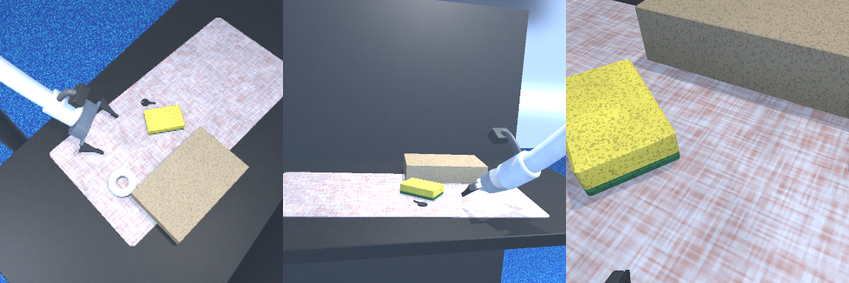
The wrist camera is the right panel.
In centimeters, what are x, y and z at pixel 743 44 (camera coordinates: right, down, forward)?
(2.7, -7.2, 23.0)

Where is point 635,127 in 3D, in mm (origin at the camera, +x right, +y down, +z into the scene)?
(-45, -9, 197)

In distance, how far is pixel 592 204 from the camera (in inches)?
7.59

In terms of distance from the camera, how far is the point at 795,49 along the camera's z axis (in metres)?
0.211

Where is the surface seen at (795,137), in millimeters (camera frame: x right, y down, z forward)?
(63, -3, 218)

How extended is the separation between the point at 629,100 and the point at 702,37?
0.078m

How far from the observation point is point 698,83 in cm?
26.8

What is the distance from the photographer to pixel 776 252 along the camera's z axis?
0.539 feet

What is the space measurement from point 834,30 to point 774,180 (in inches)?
4.56

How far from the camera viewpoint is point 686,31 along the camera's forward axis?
0.817 ft

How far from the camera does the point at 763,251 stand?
6.50 inches

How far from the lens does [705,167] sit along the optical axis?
20.6 cm

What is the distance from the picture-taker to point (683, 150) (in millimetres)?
217

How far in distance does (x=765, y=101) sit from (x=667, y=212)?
119 millimetres

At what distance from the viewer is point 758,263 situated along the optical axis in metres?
0.161

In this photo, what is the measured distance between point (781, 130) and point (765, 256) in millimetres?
95
